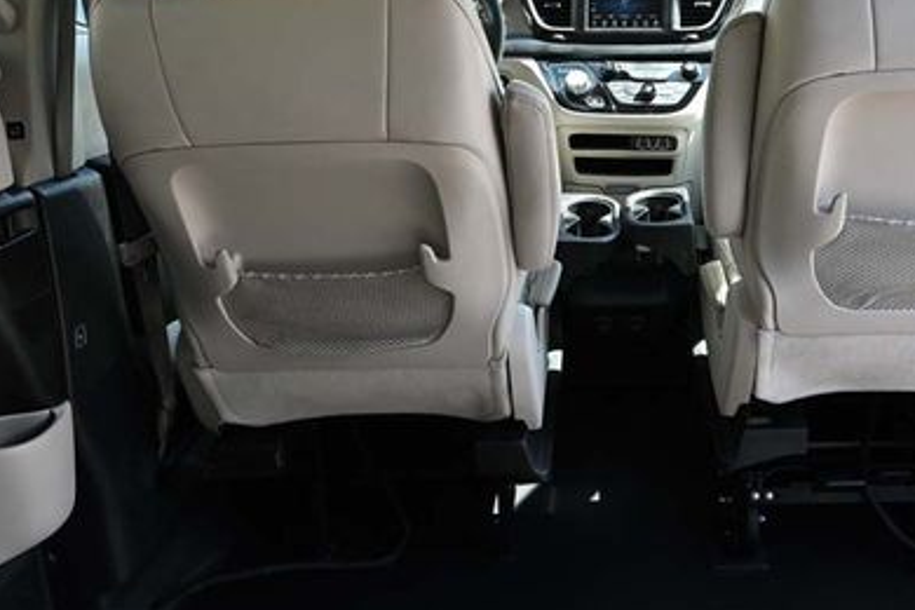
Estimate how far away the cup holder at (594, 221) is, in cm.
180.0
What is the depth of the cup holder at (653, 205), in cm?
186.0
